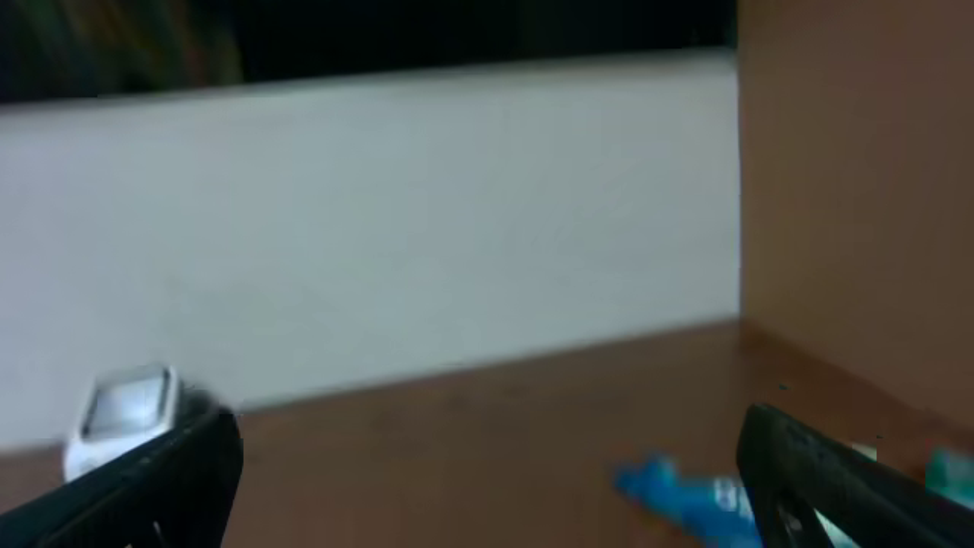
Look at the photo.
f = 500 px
**In the wrist view, how should the gripper be shifted to sit in line with the blue packet seen at (685, 497) (mm)? Digits only. Count right and up as positive.**
159, -251

**Could you estimate how far the blue packet seen at (685, 497) is from the camera (mm)? Digits only.**
387

